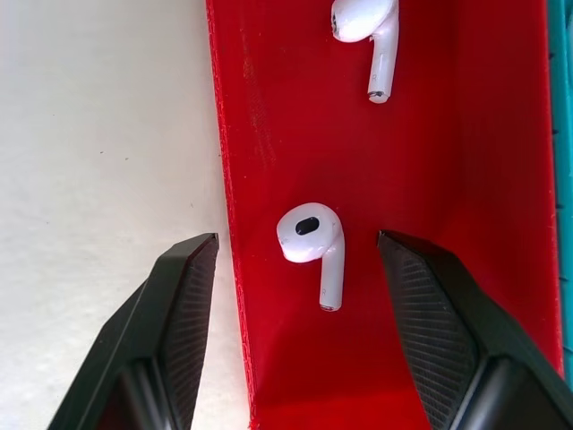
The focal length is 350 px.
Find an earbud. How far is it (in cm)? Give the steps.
Location: (309, 232)
Edges: (303, 204), (329, 310)
Size in pixels = sqrt((329 - 303)**2 + (310 - 204)**2) = 109 px
True size ~ 3.1 cm
Distance from the camera = focal length * true size / size in pixels = 350 * 3.1 / 109 = 10.0 cm
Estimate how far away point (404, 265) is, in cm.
8.2
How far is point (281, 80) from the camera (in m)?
0.104
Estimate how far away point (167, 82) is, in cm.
10.9
